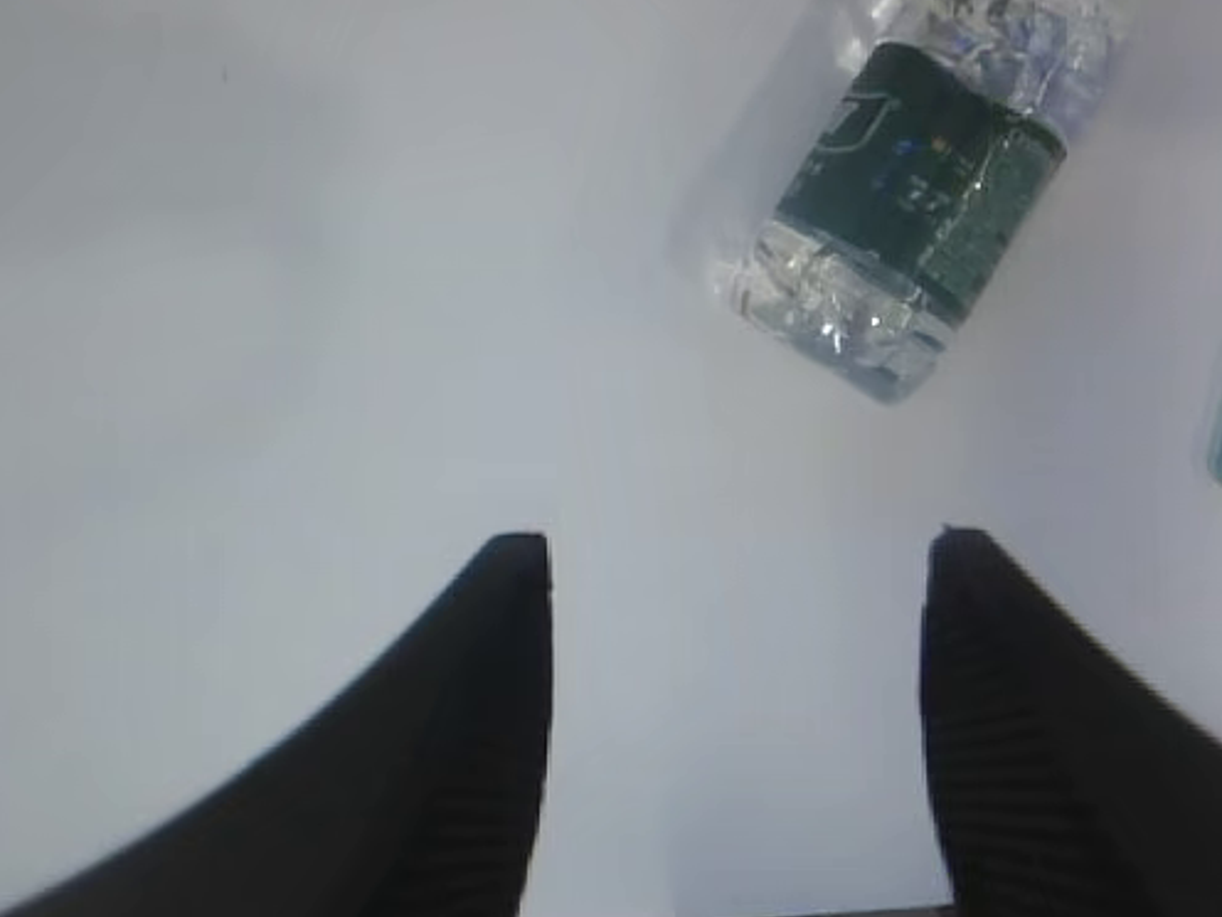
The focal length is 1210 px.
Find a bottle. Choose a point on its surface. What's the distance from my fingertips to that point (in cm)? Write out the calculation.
Where the fingertips would meet: at (738, 619), depth ≈ 12.0 cm
Bottle: at (893, 228), depth ≈ 30.5 cm
Forward = object depth - fingertip depth = 30.5 - 12.0 = 18.5 cm
Right of the fingertips ≈ 4.3 cm
Down from the fingertips ≈ -5.0 cm
Total distance = sqrt(forward^2 + right^2 + down^2) = sqrt(18.5^2 + 4.3^2 + (-5.0)^2) = 19.6 cm
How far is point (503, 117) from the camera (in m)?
0.364
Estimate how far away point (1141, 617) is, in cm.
36.2
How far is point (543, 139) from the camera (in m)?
0.364
